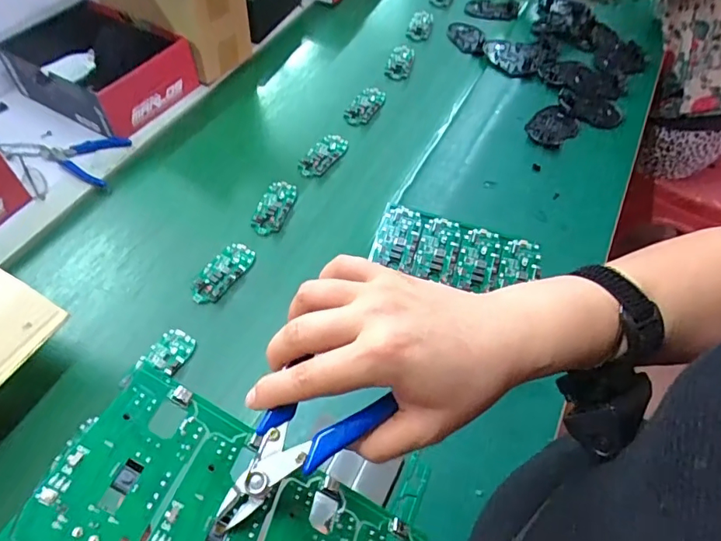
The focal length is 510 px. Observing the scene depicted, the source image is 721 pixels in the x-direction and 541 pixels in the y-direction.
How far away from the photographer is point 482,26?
3.256ft

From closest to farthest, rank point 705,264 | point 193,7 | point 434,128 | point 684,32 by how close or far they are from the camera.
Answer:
point 705,264 → point 193,7 → point 434,128 → point 684,32

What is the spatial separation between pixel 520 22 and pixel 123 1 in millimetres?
750

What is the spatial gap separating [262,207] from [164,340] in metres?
0.232

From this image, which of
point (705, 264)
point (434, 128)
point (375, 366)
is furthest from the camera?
point (434, 128)

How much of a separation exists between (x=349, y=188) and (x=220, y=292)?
0.867ft

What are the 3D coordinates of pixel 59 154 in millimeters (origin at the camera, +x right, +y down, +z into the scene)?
(-437, -168, 734)

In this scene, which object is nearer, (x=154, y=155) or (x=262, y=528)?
(x=262, y=528)

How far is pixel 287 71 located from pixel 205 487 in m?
0.853

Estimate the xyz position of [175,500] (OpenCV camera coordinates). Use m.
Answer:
(-0.085, 0.105, 0.232)

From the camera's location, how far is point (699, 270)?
29.9 cm

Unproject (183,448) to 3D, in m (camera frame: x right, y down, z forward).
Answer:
(-0.088, 0.089, 0.251)

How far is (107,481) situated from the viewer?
220mm

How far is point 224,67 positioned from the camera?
2.726 ft

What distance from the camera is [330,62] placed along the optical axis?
894 millimetres

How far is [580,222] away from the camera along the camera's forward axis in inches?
30.31

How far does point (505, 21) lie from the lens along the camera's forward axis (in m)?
1.043

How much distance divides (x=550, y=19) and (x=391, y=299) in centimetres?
103.6

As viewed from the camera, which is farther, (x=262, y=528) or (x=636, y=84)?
(x=636, y=84)

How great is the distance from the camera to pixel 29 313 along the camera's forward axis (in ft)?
1.723

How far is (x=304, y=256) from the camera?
28.76 inches

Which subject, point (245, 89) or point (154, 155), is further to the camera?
point (245, 89)

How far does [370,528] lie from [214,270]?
0.448m
